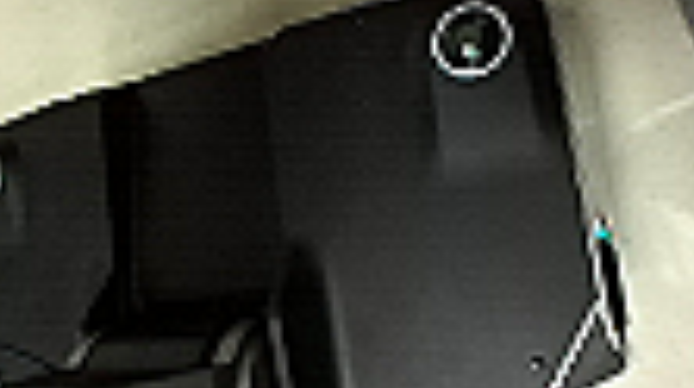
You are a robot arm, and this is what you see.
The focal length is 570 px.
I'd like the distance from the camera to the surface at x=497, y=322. 422mm
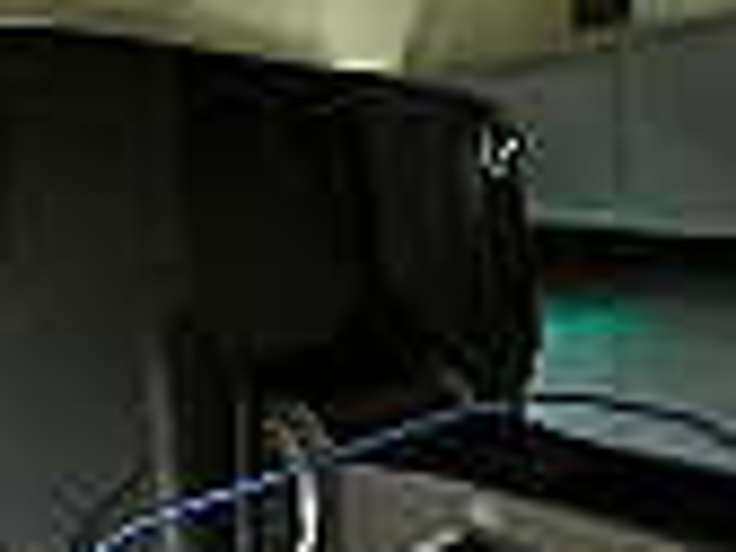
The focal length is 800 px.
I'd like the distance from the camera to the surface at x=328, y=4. 1038mm
